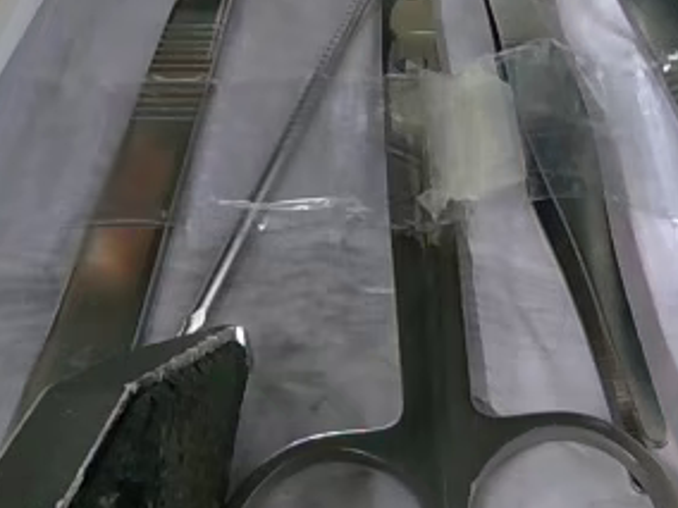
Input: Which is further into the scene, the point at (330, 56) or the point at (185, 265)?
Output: point at (330, 56)
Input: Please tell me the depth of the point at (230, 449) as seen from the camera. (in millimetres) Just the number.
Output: 97
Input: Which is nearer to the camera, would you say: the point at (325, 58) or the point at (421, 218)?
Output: point at (421, 218)
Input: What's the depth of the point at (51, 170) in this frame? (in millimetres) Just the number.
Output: 128
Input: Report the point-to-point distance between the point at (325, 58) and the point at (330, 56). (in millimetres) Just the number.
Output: 1
